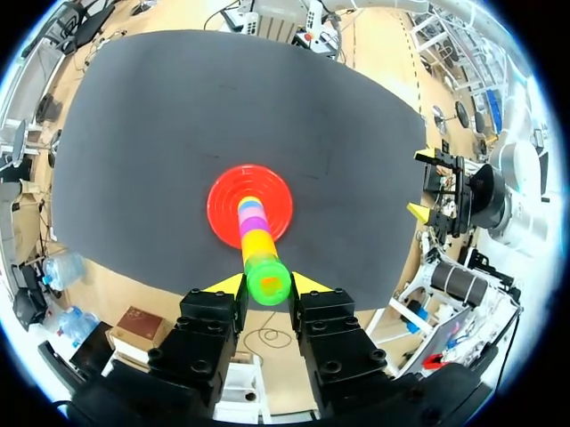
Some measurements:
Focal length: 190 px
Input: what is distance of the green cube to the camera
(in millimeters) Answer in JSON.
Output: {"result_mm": null}
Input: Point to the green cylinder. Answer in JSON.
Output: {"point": [270, 280]}
